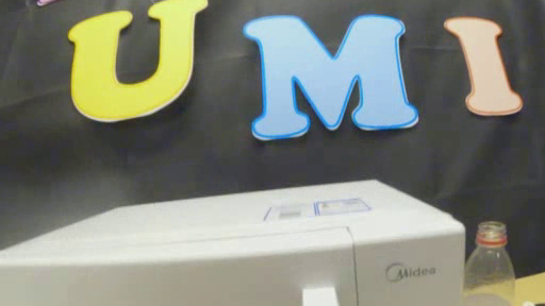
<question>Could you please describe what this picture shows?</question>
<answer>A white Midea appliance stands in front of a dark backdrop with colourful letters, including U, M and I, and a clear bottle is to its right.</answer>
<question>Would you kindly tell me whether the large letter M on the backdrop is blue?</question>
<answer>Yes, the large letter M is blue.</answer>
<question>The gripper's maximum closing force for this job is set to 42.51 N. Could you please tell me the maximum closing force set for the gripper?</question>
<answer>42.51 N</answer>
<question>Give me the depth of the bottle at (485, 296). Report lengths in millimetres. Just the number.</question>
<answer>252</answer>
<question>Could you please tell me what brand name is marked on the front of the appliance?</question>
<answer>Midea</answer>
